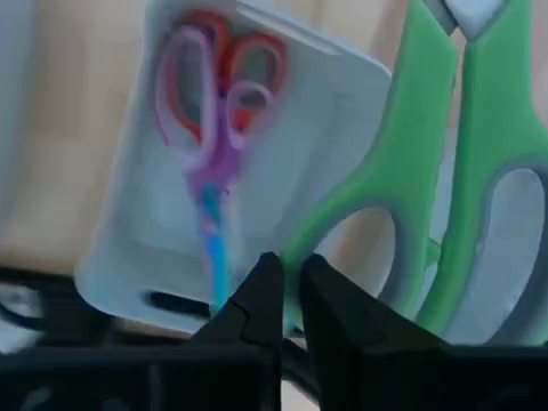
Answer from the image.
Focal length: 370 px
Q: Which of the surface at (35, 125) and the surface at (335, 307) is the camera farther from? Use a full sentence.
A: From the camera's viewpoint, the farther of the surface at (35, 125) and the surface at (335, 307) is the surface at (35, 125).
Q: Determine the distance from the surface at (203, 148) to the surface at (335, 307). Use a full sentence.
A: The surface at (203, 148) and the surface at (335, 307) are 19.7 cm apart.
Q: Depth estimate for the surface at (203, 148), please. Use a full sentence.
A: As far as I can tell, the surface at (203, 148) is 25.1 cm from the camera.
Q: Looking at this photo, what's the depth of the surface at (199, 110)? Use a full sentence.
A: From where the picture was taken, the surface at (199, 110) is about 24.8 cm away.
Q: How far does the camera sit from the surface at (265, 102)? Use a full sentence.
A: From the viewpoint of this photo, the surface at (265, 102) is 24.9 cm away.
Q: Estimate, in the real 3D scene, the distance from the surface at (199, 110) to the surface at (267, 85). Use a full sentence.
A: The surface at (199, 110) and the surface at (267, 85) sit about 4.9 cm from each other.
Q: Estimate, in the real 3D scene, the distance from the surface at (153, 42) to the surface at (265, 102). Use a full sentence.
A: The vector from the surface at (153, 42) to the surface at (265, 102) has a length of 8.5 cm.
